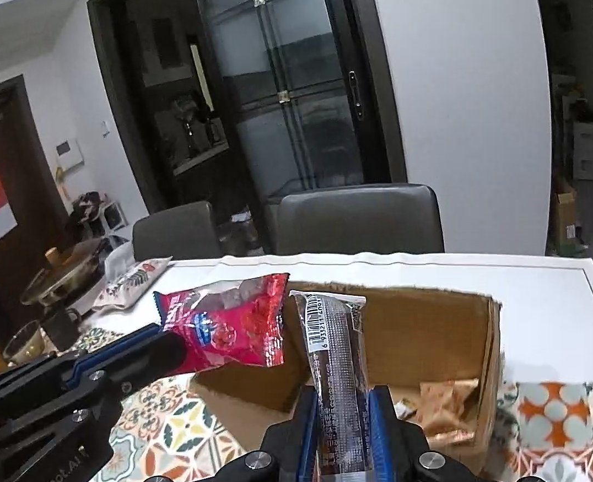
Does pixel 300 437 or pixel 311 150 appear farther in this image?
pixel 311 150

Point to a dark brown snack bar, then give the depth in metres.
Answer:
(339, 360), 0.109 metres

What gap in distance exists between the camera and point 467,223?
128.7 centimetres

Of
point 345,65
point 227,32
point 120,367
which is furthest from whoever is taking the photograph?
point 227,32

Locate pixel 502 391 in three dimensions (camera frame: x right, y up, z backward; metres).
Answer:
(0.231, -0.164, -0.304)

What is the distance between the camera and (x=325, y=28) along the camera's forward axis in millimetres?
1238

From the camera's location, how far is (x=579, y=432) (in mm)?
217

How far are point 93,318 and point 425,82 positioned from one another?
4.316ft

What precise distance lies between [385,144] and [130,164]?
150.6 centimetres

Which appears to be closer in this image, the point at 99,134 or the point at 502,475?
the point at 502,475

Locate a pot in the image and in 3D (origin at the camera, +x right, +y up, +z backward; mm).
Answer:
(57, 277), at (-664, -63, -766)

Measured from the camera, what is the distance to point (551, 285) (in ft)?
1.41

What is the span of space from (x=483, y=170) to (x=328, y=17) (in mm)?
893

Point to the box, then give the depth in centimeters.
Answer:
(449, 322), 27.3 centimeters

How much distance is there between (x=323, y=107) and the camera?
1.43 meters

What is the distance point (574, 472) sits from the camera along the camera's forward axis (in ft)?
0.60

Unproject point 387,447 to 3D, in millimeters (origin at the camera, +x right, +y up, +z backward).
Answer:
(22, -52, -72)

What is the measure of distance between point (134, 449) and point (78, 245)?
712 mm

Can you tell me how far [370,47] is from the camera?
111.5 centimetres

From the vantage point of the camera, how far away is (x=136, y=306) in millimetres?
763
